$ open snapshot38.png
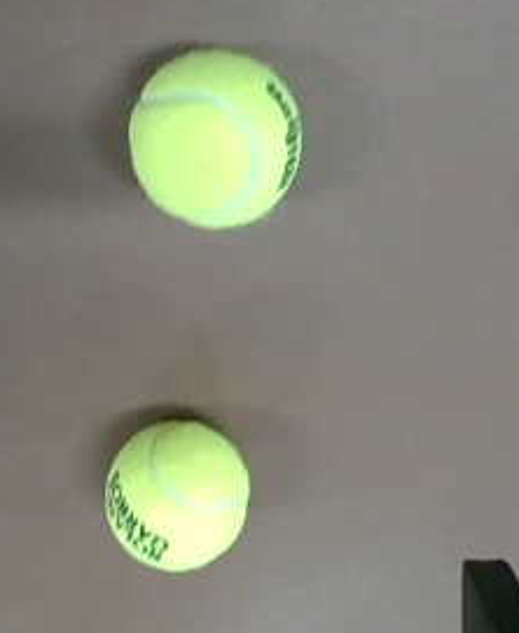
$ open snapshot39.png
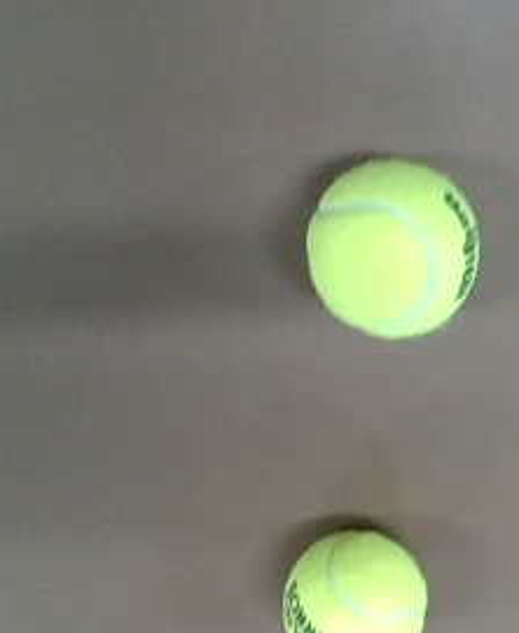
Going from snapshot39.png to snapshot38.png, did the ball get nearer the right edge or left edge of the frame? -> Left edge
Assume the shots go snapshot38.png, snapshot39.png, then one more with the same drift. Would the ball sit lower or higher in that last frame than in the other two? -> Lower
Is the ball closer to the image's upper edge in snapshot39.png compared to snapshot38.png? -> No
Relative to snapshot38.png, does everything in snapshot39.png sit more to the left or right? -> Right
